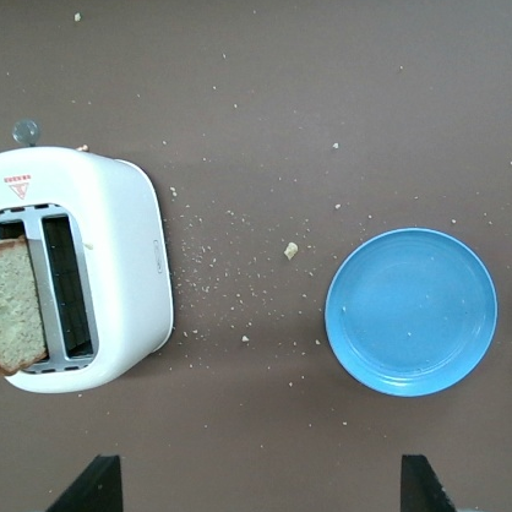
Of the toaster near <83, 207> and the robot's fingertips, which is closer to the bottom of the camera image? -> The robot's fingertips
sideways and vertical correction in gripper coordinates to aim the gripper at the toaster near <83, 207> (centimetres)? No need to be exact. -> Left: 17 centimetres, then up: 11 centimetres
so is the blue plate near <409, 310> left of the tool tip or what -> No
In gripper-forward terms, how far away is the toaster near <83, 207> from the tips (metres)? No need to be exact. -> 0.25 metres
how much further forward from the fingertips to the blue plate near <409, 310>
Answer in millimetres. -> 401 millimetres
